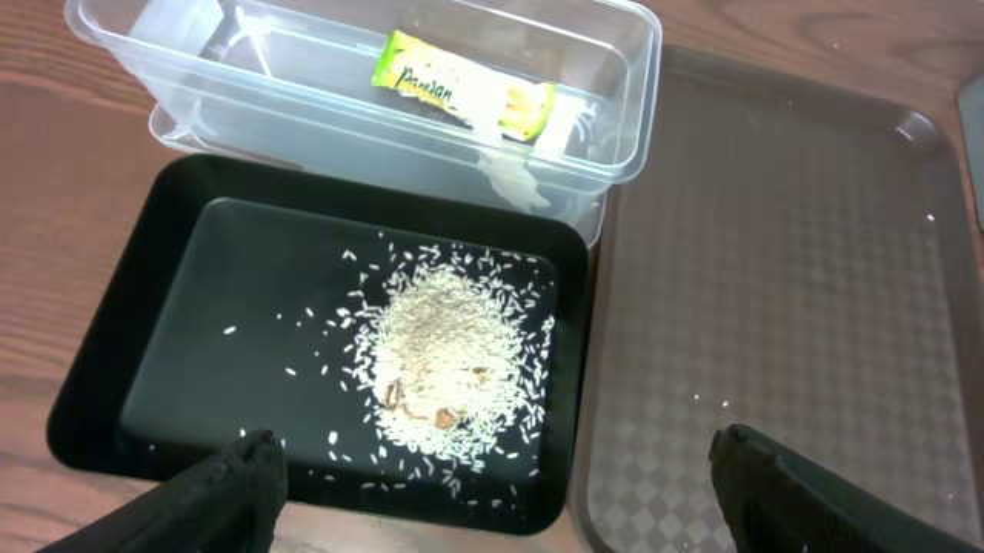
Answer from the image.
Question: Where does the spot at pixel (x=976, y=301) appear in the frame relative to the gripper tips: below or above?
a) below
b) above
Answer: b)

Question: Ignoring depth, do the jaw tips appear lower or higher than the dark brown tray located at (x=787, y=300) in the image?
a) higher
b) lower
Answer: b)

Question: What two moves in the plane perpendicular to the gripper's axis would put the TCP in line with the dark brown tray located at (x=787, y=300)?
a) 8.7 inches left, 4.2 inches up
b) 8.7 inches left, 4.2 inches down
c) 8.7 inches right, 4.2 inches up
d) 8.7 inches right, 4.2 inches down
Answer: d)

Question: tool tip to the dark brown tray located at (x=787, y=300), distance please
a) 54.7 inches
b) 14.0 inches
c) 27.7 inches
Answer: b)

